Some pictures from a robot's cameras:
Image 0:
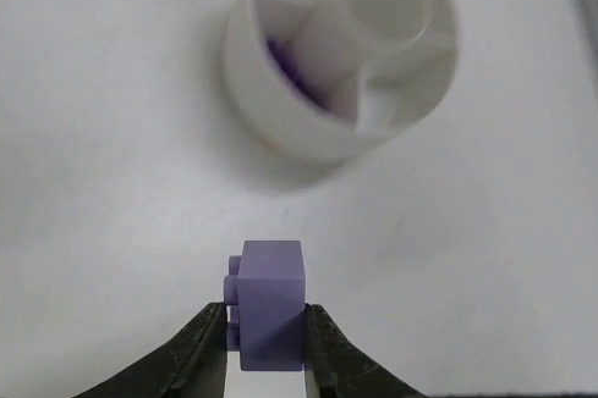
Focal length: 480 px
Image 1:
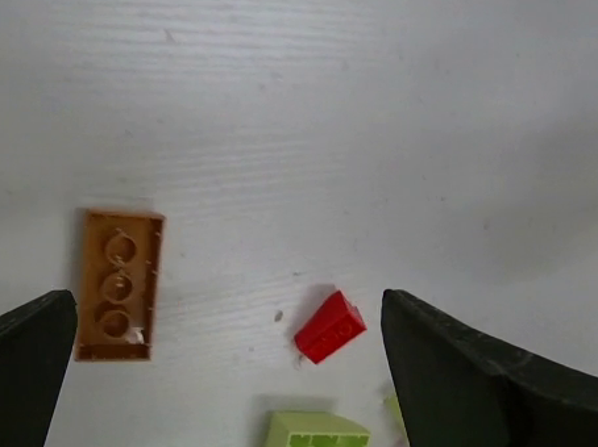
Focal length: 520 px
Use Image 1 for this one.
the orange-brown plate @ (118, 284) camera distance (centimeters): 21.5
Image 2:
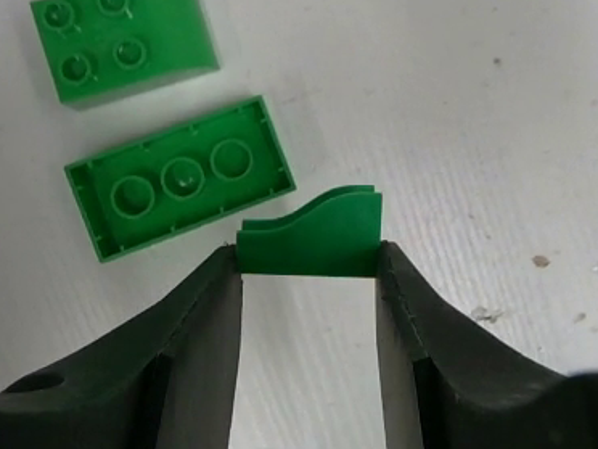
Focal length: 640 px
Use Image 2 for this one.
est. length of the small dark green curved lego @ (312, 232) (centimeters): 3.0
